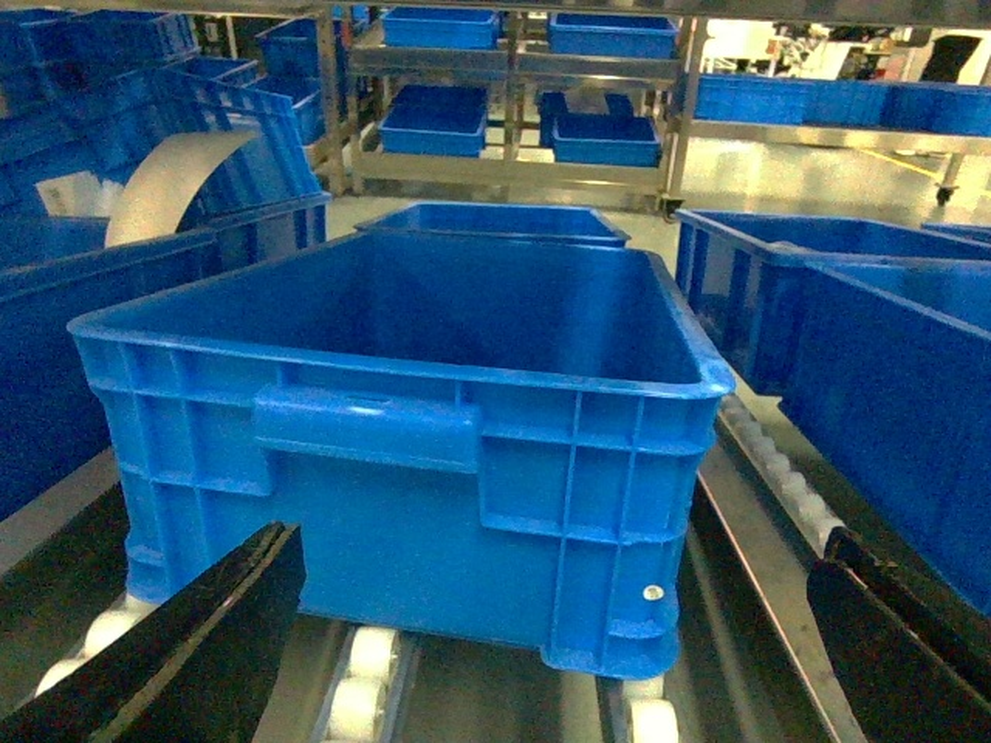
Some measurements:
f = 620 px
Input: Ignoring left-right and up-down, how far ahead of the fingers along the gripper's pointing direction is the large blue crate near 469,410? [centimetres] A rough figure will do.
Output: about 16 cm
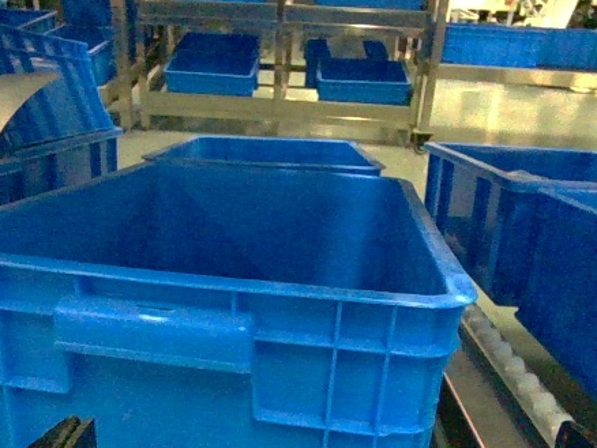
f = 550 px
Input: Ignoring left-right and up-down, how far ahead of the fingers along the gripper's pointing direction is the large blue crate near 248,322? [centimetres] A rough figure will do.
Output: about 16 cm
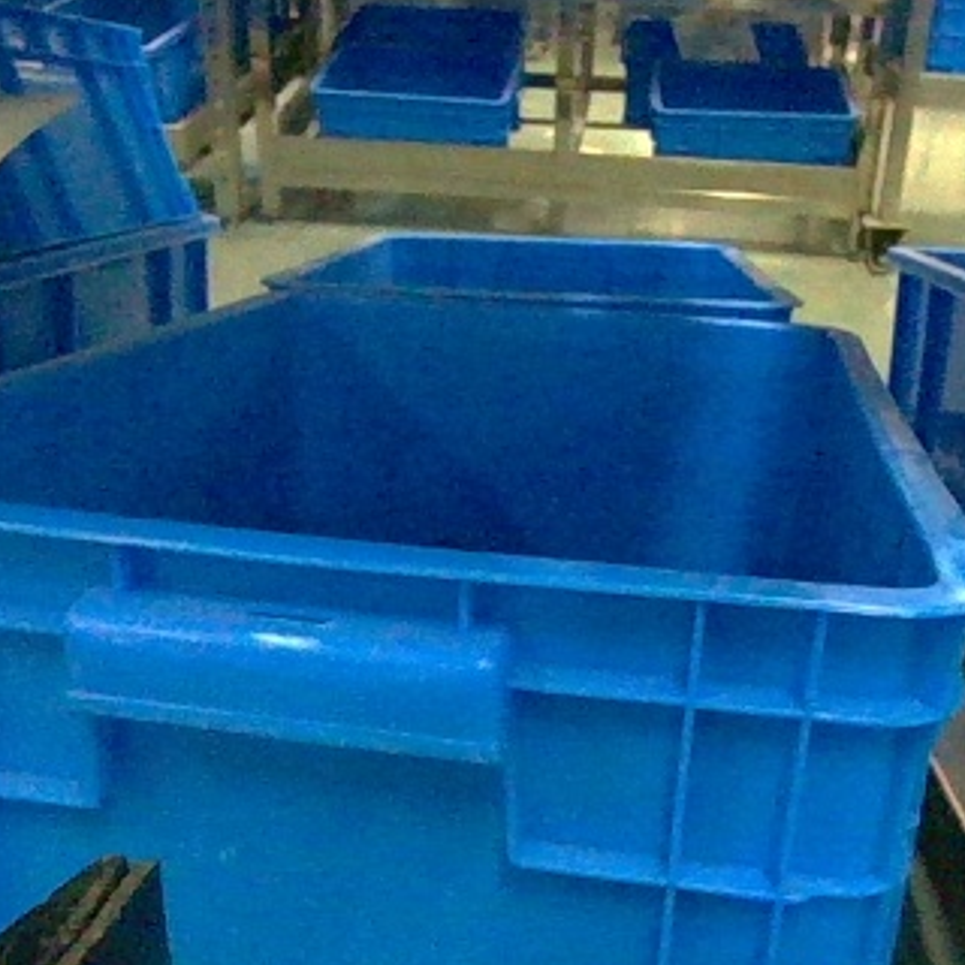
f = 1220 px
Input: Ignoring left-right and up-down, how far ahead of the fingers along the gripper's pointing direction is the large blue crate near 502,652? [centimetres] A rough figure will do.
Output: about 16 cm
